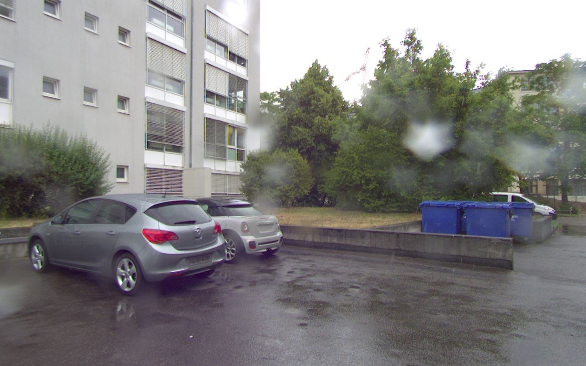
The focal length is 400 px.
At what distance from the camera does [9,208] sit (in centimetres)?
1022

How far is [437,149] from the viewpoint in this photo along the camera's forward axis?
17064 millimetres

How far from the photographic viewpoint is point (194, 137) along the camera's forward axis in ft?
72.1

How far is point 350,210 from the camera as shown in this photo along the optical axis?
19.0 m

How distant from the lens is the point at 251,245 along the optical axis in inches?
340

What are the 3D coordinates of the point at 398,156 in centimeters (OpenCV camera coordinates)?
(452, -109, 1785)

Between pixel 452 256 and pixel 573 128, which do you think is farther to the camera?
pixel 573 128

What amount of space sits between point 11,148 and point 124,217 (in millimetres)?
5929

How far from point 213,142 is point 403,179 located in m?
11.0

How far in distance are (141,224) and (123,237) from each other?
13.9 inches

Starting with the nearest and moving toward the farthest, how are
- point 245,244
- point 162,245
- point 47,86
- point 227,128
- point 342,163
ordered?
1. point 162,245
2. point 245,244
3. point 47,86
4. point 342,163
5. point 227,128

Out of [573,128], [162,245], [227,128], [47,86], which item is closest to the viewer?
[162,245]

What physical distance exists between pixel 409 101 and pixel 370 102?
10.8 ft

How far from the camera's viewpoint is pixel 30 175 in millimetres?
10044

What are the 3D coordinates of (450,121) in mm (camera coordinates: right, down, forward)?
(6851, -2593, 18296)

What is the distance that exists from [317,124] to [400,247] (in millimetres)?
25306

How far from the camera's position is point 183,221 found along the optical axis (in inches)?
236

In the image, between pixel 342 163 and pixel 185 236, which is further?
pixel 342 163

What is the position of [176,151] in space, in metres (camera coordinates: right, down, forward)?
(-6.46, -1.67, 21.77)

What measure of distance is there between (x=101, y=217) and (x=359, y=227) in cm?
632

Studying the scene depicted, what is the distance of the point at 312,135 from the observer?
35.5 m

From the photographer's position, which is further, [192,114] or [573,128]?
[573,128]

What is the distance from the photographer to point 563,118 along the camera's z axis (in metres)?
39.2
